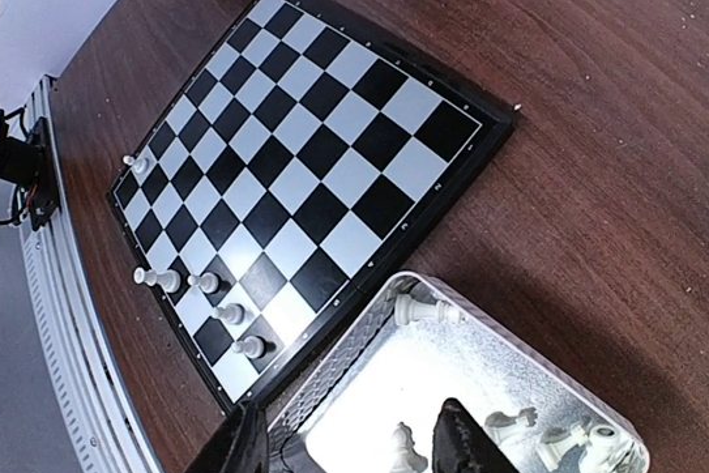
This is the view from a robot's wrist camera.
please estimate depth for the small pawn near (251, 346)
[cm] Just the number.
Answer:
29
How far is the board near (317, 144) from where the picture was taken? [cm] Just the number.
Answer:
32
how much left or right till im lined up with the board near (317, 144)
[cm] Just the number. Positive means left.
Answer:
2
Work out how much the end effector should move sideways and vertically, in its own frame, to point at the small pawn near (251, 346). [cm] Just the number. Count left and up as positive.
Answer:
(6, -13)
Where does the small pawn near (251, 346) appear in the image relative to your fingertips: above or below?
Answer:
above
